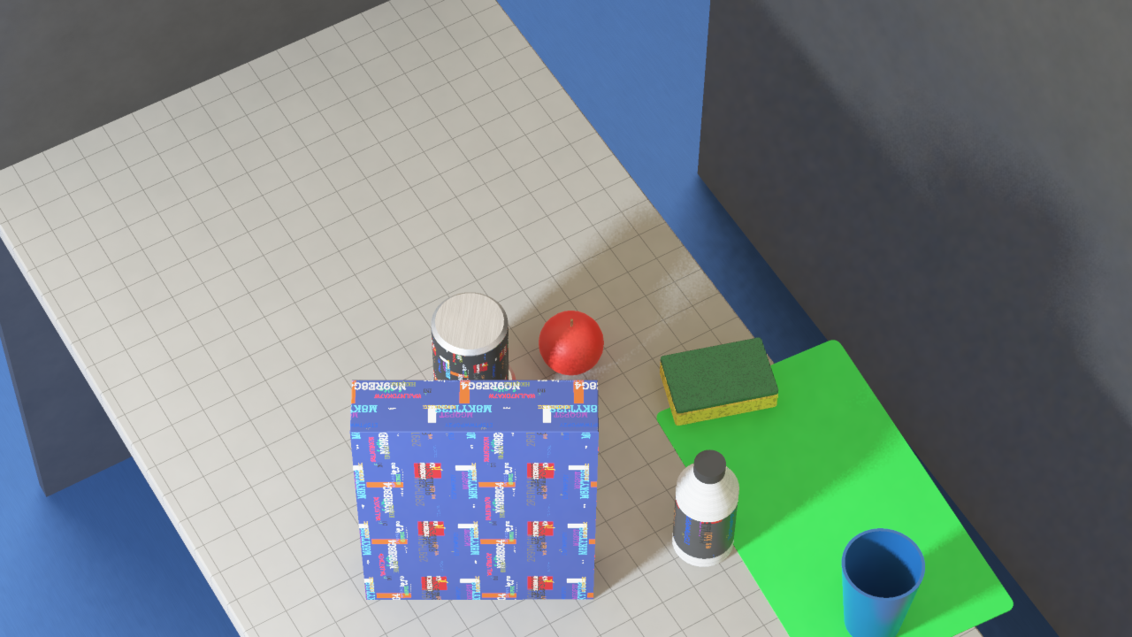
(1) Estimate the distance from the camera to the sponge at <718, 381>.
Solution: 9.4 feet
(2) Estimate the camera's range to the box at <476, 488>.
Solution: 8.5 feet
(3) how far away is point <613, 326> from the camera in this shot
Solution: 9.7 feet
(4) How far is the bottle at <705, 510> from where the picture was taken?
Solution: 8.9 feet
(5) Camera-to-point <340, 634> range?
Solution: 9.0 feet
